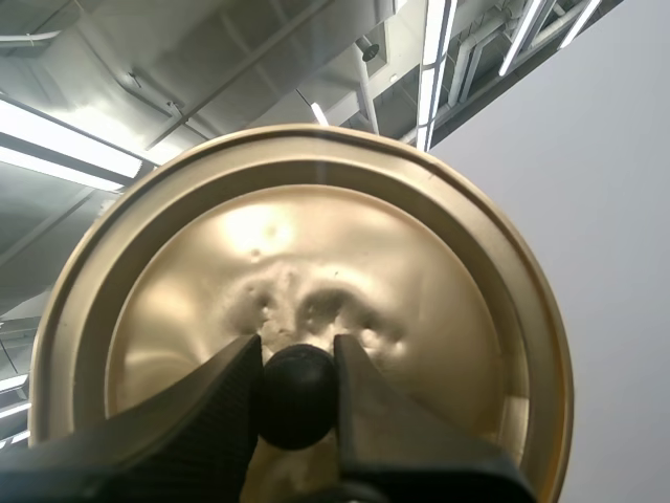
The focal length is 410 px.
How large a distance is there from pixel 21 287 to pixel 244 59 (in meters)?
2.210

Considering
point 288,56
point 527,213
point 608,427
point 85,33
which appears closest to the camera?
point 608,427

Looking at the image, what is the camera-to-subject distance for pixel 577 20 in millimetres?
2856

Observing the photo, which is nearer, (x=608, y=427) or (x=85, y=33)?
(x=608, y=427)

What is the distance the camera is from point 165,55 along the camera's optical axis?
1.833m

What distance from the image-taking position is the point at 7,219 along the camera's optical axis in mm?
2156

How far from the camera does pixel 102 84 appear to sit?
6.051 feet

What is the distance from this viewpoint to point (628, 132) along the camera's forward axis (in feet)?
1.595

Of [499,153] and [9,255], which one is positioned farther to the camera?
[9,255]

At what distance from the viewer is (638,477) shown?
15.22 inches

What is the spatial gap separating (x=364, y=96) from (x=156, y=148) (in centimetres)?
152.6

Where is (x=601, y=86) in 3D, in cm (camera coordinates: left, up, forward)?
(-33.7, 20.5, 52.1)

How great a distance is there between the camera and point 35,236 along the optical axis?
2.371 m

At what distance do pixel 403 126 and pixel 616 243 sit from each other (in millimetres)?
3336

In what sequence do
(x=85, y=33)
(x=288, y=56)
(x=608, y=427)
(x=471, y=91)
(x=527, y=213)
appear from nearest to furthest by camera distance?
1. (x=608, y=427)
2. (x=527, y=213)
3. (x=85, y=33)
4. (x=288, y=56)
5. (x=471, y=91)

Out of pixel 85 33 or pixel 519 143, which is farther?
pixel 85 33

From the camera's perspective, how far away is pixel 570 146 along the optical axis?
51.3cm

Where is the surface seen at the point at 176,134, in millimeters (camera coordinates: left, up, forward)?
(923, 626, 2290)

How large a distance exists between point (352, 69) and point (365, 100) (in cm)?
35.5

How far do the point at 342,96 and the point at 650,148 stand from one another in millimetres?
2698

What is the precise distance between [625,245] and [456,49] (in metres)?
2.883

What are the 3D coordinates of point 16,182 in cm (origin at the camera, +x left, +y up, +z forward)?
(158.1, 30.7, 197.2)

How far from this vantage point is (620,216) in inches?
18.12
